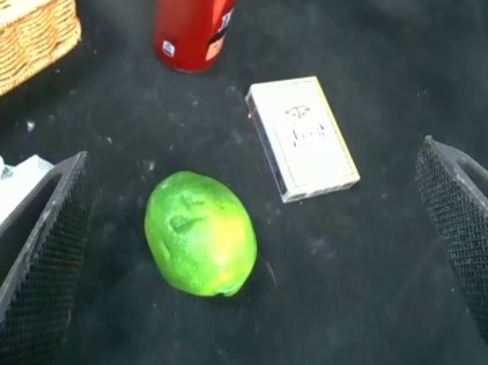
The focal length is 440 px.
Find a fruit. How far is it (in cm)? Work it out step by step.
Position in the image: (200, 234)
Endpoints: (176, 173), (224, 295)
Apparent size = sqrt((224 - 176)^2 + (295 - 173)^2) = 131 px
True size: about 7.9 cm
Distance = focal length * true size / apparent size = 440 * 7.9 / 131 = 26.5 cm
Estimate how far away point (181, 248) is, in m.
0.248
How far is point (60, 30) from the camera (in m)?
0.321
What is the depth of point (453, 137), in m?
0.406
